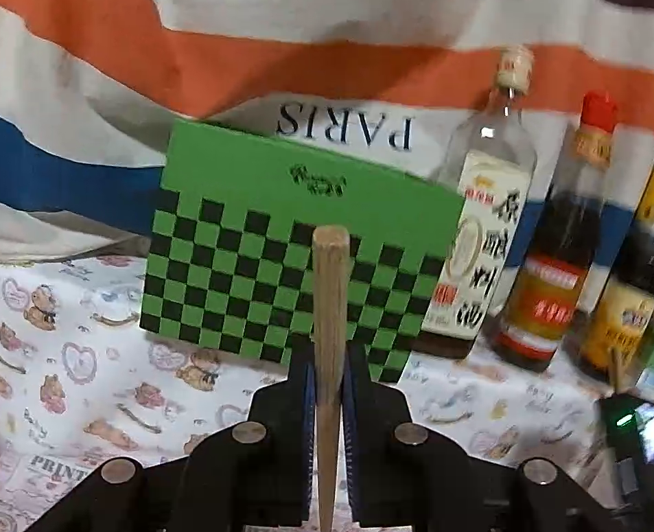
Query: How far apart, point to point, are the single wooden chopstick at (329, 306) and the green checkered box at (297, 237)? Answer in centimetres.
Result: 14.1 centimetres.
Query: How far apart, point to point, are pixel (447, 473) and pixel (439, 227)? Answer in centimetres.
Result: 19.1 centimetres.
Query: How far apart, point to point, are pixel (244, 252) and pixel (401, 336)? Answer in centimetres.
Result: 11.1 centimetres.
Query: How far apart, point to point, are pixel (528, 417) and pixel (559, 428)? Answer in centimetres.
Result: 5.0 centimetres.
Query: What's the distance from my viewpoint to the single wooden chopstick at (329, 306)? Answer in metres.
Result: 0.101 metres.
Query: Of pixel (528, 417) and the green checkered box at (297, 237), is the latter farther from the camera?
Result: No.
